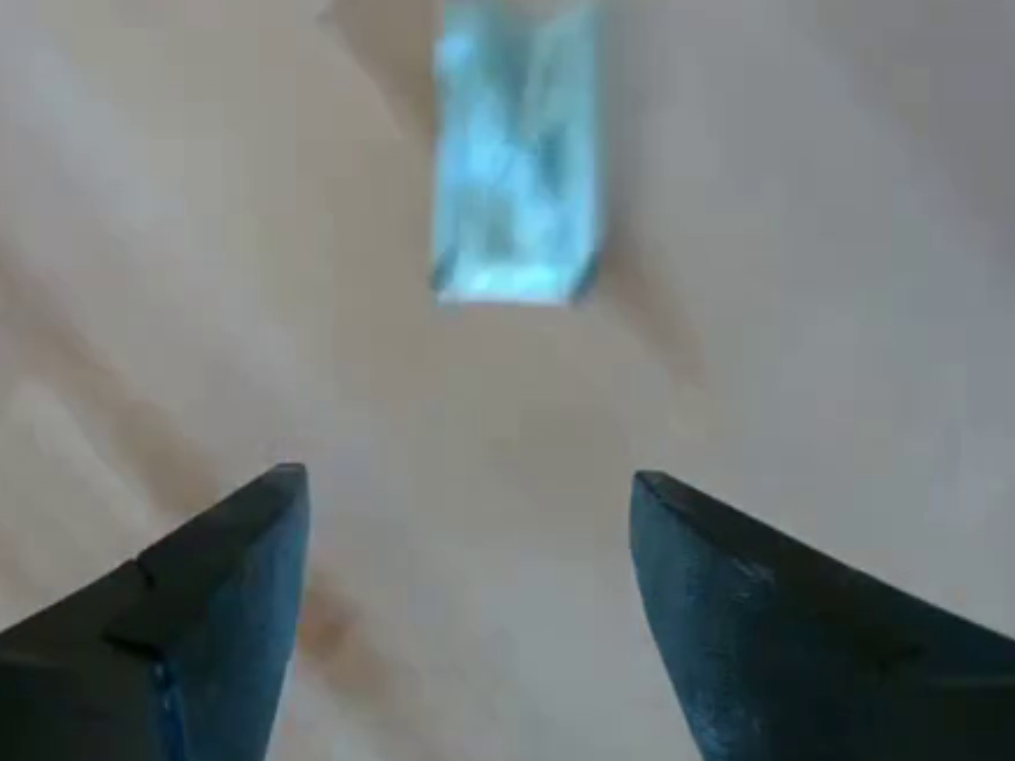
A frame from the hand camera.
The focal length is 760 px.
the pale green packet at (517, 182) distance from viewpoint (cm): 14.9
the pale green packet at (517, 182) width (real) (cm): 3.3
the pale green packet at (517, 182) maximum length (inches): 2.2
